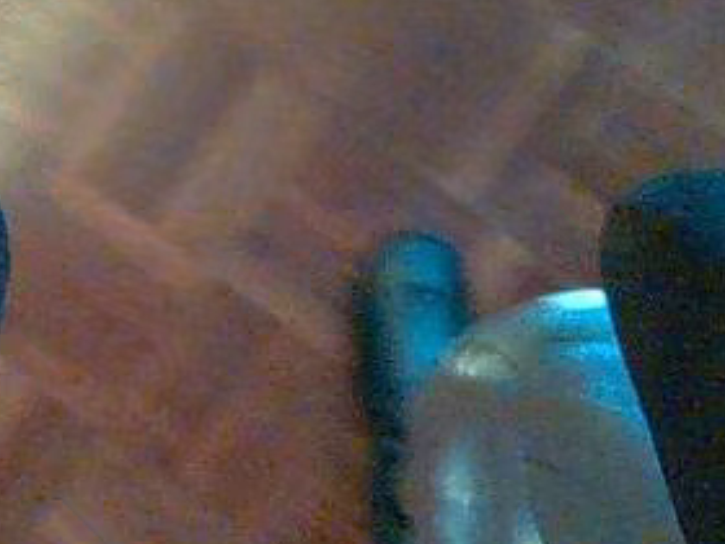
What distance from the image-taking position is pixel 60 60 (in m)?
0.620

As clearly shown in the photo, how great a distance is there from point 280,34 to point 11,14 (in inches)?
6.61

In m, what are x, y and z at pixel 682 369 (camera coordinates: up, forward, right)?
(-0.008, 0.093, 0.027)

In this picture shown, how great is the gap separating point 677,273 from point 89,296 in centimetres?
57.4

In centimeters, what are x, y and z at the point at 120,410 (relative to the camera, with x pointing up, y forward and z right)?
(-8.5, 64.0, -15.0)

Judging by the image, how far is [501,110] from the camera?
638mm

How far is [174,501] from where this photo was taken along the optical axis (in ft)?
2.119

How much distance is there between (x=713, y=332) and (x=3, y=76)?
0.601m

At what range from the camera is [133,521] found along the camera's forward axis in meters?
0.645

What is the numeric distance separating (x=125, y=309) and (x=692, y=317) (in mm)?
571

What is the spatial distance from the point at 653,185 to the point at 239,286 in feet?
1.793

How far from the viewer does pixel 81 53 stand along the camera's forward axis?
2.033 feet

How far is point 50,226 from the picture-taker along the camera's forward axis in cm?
62.9

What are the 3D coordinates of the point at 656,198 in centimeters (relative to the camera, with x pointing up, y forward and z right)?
(0.7, 9.8, 2.6)

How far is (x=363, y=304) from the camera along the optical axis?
25.18 inches

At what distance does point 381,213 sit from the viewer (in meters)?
0.636

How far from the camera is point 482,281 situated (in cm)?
64.6

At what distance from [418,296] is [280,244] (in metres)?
0.090
